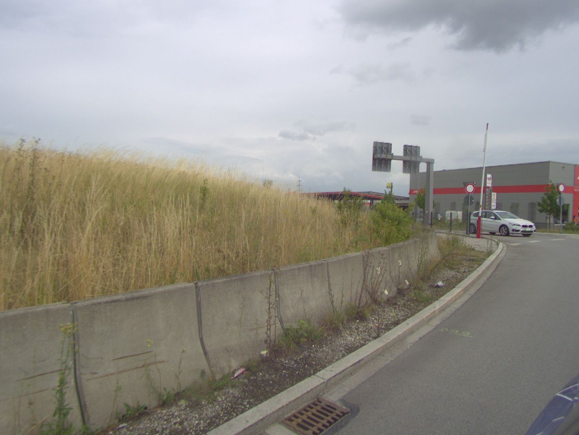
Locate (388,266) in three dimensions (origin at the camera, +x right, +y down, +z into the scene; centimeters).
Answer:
(165, 79, 622)

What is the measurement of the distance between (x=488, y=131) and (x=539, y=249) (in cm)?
870

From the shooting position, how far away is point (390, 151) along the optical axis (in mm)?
39331

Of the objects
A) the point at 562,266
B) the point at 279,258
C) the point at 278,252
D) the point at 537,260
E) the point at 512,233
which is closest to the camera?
the point at 278,252

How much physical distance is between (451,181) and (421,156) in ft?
92.7

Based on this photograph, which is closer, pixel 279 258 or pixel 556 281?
pixel 279 258

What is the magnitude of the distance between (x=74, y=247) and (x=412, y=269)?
227 inches

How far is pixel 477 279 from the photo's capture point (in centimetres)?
758

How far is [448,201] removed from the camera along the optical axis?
65.3 meters

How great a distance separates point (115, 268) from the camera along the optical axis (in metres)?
4.07

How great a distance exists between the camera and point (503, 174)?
186 ft

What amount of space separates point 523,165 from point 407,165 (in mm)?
24935

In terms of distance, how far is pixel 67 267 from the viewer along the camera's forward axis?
340 centimetres

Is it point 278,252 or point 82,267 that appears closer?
point 82,267

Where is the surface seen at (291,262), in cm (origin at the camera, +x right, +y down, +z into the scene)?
(4, 76, 648)

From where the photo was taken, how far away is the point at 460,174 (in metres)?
63.1

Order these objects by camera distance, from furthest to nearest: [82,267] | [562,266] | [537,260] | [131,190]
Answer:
1. [537,260]
2. [562,266]
3. [131,190]
4. [82,267]

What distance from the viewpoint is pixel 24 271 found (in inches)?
143

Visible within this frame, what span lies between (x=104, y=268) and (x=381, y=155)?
36.4m

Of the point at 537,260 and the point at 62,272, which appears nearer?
the point at 62,272

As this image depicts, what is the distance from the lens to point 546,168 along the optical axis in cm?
5129

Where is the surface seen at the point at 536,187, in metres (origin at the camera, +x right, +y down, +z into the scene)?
(34.42, -4.05, 52.41)

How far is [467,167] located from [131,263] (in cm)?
6643
